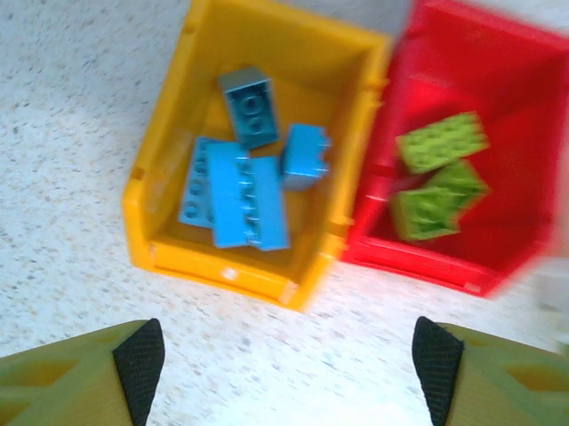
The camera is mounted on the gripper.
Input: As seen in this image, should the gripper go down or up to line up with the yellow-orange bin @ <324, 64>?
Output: up
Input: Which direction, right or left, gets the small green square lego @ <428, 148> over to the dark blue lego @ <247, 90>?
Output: left
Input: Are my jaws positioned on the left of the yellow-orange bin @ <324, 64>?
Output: yep
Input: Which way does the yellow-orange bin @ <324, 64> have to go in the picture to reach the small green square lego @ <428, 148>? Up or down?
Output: down
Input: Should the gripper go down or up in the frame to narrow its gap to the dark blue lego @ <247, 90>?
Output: up
